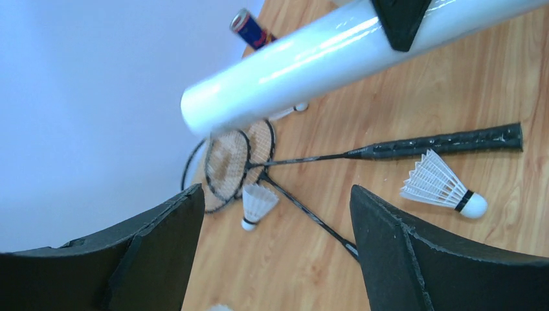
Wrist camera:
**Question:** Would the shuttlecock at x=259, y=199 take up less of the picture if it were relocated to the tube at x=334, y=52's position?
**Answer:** no

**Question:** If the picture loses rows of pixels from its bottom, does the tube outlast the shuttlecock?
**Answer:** yes

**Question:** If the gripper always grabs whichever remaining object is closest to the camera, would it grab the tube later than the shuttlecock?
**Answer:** no

